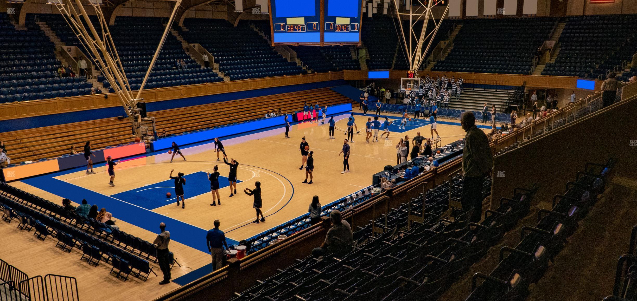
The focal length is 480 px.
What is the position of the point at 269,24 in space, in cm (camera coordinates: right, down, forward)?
(-454, -1178, 4475)

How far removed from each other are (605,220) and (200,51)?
3232cm

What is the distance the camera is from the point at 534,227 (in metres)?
6.46

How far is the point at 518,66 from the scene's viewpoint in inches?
1501

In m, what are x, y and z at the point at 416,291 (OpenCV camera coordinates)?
(1.07, 1.54, 5.27)

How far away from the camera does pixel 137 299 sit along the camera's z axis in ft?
34.7

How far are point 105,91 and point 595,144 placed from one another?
2512 centimetres

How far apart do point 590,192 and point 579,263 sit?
128cm

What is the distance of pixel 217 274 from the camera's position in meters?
8.09

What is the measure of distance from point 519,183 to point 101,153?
20710 mm

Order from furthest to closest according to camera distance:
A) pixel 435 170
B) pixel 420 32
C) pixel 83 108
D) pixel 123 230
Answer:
pixel 420 32
pixel 83 108
pixel 123 230
pixel 435 170

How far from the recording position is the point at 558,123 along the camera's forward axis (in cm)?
1594

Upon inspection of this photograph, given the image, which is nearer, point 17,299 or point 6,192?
point 17,299

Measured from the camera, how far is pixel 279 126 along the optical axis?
33.7 metres

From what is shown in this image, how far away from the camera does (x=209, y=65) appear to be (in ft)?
115

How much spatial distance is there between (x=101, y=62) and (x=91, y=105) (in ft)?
28.9

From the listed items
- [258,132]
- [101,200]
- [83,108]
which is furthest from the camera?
[258,132]

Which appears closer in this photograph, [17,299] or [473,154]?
[473,154]

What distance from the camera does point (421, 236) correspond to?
7809 millimetres

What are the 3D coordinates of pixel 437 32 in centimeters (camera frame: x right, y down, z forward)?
(1142, -1135, 4603)

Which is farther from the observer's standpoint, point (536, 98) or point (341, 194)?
point (536, 98)

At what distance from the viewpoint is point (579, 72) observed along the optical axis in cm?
3447

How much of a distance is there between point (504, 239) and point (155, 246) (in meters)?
7.99
